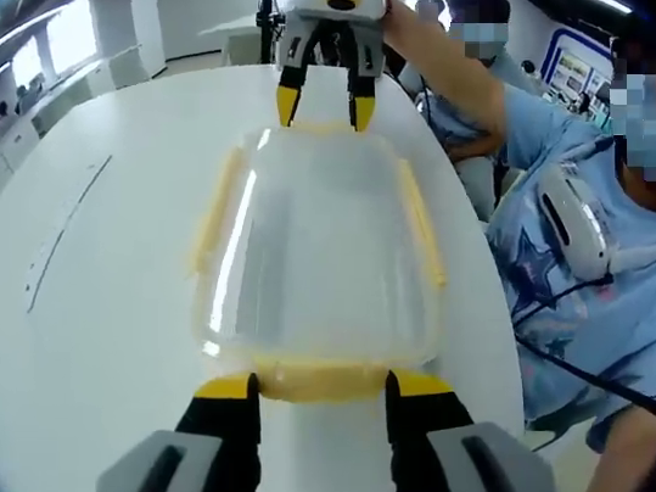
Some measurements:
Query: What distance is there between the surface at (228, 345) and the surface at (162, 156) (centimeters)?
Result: Approximately 29.6 cm.
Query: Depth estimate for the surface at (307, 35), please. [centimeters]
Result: Approximately 18.2 cm.
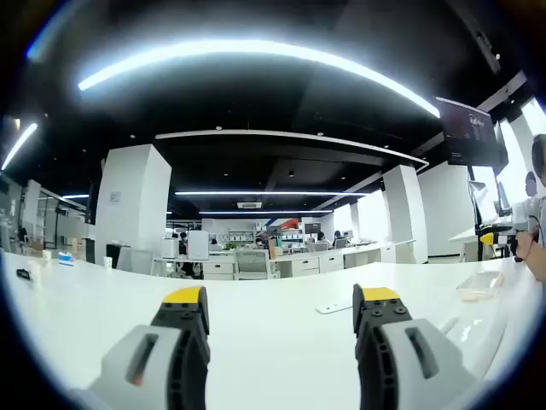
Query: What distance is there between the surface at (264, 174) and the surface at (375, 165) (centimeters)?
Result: Approximately 291.6 cm.
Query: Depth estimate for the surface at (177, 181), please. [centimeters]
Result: Approximately 413.7 cm.
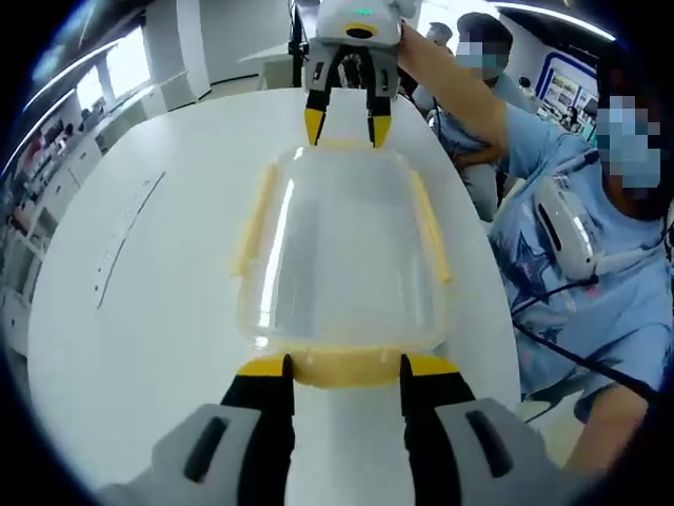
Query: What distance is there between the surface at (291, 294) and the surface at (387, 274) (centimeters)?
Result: Approximately 9.3 cm.
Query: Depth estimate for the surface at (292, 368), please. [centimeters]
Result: Approximately 9.8 cm.
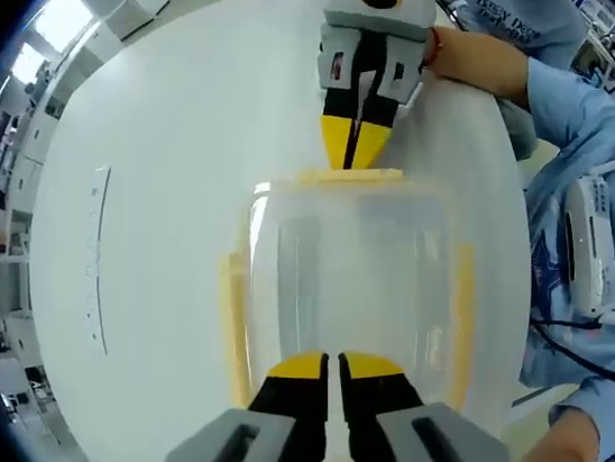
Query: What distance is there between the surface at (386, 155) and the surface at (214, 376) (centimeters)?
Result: Approximately 28.7 cm.
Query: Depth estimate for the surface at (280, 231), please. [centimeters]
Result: Approximately 21.5 cm.
